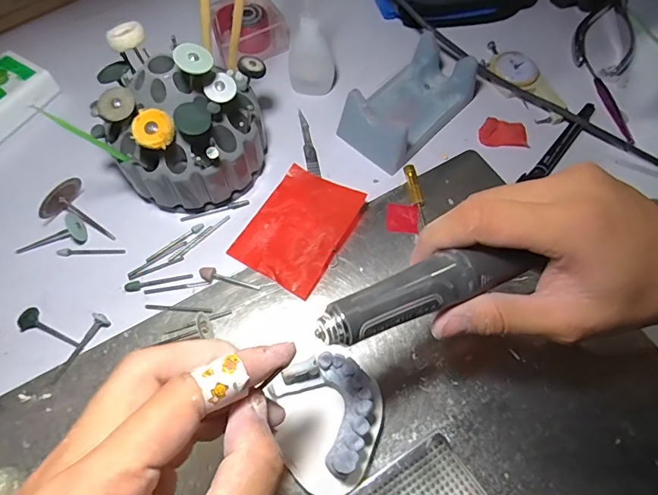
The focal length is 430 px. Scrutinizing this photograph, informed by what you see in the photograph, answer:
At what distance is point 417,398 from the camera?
0.857ft

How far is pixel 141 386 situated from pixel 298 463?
4.38 inches

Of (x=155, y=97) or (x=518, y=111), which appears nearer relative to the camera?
(x=155, y=97)

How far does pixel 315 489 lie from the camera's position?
0.231 meters

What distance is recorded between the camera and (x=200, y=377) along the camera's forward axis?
0.155m

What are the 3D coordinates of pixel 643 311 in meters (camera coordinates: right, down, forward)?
(0.144, 0.029, 0.199)

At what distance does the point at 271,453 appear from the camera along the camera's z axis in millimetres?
158

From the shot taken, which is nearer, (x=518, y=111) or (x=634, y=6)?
(x=518, y=111)

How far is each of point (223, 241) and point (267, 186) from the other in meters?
0.054

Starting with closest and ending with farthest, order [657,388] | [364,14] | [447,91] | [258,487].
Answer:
[258,487] → [657,388] → [447,91] → [364,14]

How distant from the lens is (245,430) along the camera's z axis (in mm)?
161

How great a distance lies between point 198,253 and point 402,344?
0.150 m

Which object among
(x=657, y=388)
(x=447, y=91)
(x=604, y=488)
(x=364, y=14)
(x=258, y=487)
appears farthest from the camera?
(x=364, y=14)

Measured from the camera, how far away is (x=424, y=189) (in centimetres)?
32.8

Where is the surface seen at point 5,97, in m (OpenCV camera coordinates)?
(-0.245, -0.113, 0.329)

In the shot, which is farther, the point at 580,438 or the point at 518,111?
the point at 518,111

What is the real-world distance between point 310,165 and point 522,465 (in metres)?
0.241

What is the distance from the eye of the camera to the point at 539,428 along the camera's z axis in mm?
256

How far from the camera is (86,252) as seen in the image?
298mm

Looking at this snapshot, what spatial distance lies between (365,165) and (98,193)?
0.200 meters

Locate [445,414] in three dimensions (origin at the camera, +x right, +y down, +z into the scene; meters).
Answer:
(0.069, 0.099, 0.258)

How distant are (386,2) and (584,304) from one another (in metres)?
0.332

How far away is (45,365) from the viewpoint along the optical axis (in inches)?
10.51
